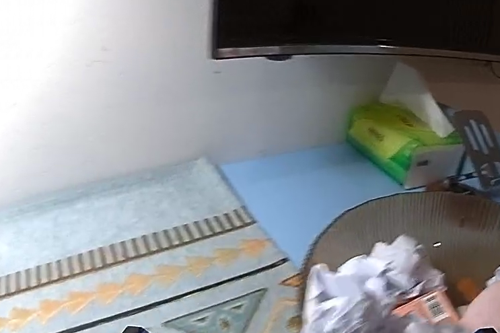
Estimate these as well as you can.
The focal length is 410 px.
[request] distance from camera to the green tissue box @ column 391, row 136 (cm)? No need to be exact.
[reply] 49 cm, roughly.
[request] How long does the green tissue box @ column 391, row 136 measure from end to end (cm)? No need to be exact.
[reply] Maybe 15 cm.
